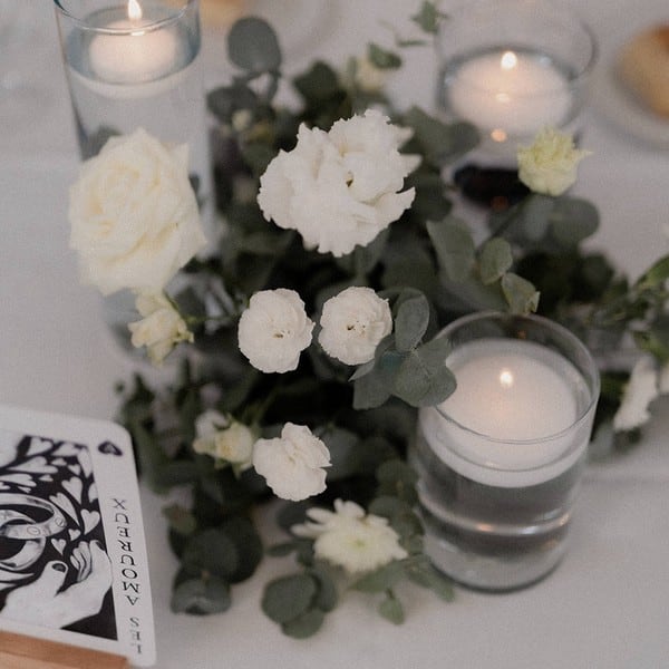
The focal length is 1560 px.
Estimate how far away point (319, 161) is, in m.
0.703
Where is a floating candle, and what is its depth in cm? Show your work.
Location: (510, 414)
Edges: (427, 436), (585, 391)
Size in pixels = √((585 - 427)² + (436 - 391)²) = 164 px
Real size ≈ 8.3 cm
Depth = focal length × real size / size in pixels = 1560 × 8.3 / 164 = 79.0 cm
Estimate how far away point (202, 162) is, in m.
0.925
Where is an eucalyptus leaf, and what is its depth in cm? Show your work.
Location: (439, 136)
Edges: (403, 120), (469, 149)
Size in pixels = √((469 - 403)² + (149 - 120)²) = 72 px
Real size ≈ 4.1 cm
Depth = focal length × real size / size in pixels = 1560 × 4.1 / 72 = 88.8 cm
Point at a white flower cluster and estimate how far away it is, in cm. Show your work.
Location: (339, 183)
Edges: (268, 220), (408, 137)
Size in pixels = √((408 - 268)² + (220 - 137)²) = 163 px
Real size ≈ 7.3 cm
Depth = focal length × real size / size in pixels = 1560 × 7.3 / 163 = 69.9 cm
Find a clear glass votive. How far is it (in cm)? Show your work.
Location: (504, 448)
Edges: (482, 589), (529, 317)
Size in pixels = √((529 - 482)² + (589 - 317)²) = 276 px
Real size ≈ 14.1 cm
Depth = focal length × real size / size in pixels = 1560 × 14.1 / 276 = 79.7 cm
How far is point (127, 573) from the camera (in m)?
0.729
